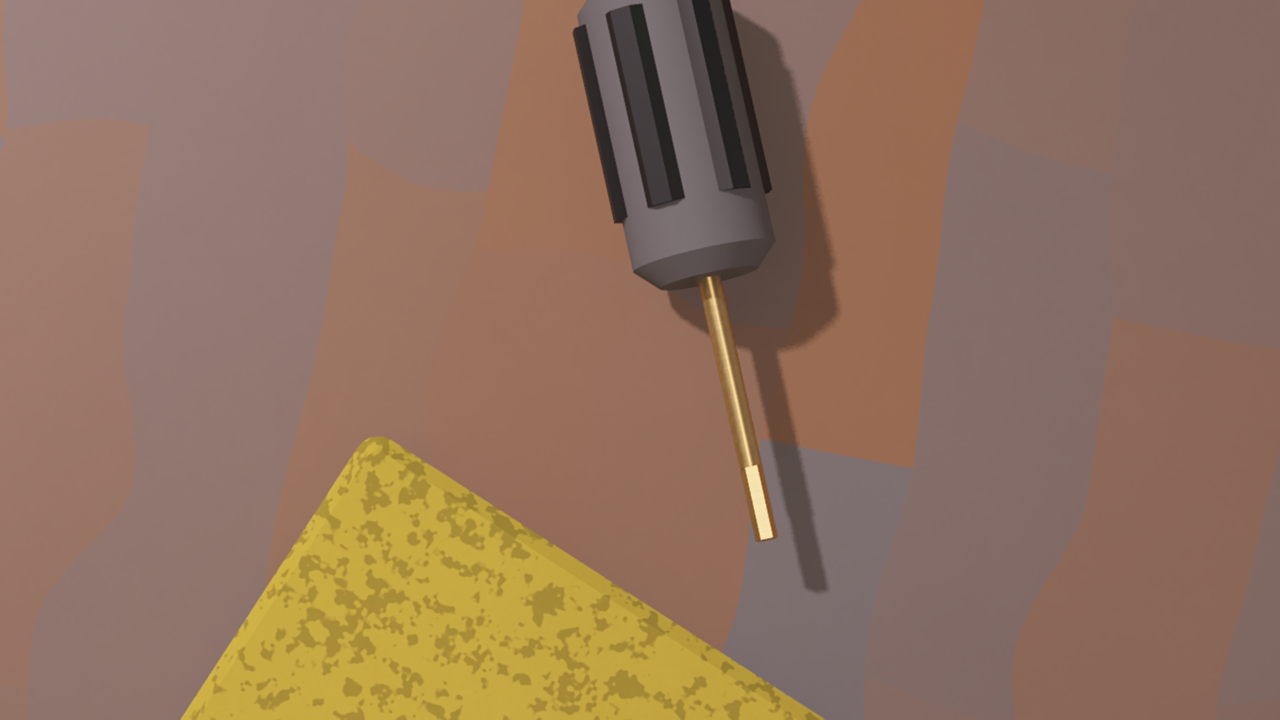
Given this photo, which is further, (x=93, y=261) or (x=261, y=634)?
(x=93, y=261)

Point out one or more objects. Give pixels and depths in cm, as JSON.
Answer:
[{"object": "screwdriver", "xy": [684, 170], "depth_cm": 51.6}]

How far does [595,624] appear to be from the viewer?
49.9 centimetres

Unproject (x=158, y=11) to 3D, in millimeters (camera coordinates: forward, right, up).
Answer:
(540, -67, 48)

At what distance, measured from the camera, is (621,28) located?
51.8 centimetres

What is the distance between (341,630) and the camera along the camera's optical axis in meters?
0.500

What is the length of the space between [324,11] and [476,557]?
8.7 centimetres

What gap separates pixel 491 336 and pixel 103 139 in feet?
0.199

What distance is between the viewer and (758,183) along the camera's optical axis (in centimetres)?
52.2

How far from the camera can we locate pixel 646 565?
531mm

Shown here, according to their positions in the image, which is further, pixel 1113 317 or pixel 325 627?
pixel 1113 317

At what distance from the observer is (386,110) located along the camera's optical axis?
0.538m

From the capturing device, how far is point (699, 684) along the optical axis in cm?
49.8

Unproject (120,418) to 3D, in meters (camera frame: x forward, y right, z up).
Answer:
(0.535, -0.071, -0.008)

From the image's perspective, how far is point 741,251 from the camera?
20.38 inches

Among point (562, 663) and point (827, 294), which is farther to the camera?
point (827, 294)

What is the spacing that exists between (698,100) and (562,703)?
83 millimetres

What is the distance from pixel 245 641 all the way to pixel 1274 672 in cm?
14.0
